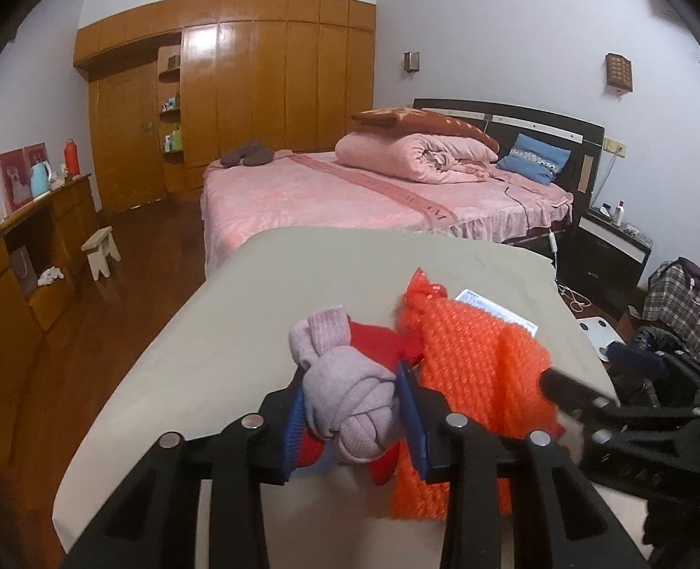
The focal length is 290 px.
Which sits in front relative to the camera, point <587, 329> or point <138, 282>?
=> Point <587, 329>.
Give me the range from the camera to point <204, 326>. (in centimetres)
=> 30.0 centimeters.
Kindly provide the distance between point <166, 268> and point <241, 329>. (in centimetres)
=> 160.1 centimeters.
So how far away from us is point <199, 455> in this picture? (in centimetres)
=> 6.2 centimeters.
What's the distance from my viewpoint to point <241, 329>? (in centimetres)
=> 30.1 centimeters.
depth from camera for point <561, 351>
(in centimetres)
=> 27.3 centimeters.
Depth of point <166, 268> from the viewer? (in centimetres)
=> 151.6 centimeters.
